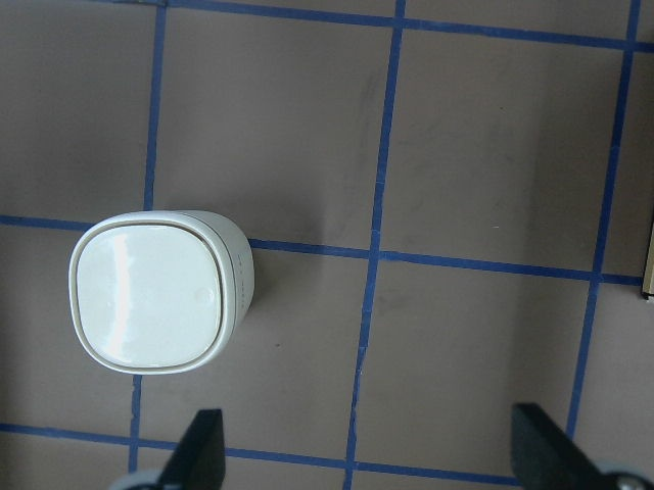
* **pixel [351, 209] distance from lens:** 497 millimeters
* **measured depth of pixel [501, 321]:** 507 millimeters
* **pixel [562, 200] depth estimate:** 491 millimeters
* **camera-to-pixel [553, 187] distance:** 490 millimeters
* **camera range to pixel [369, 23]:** 476 millimeters
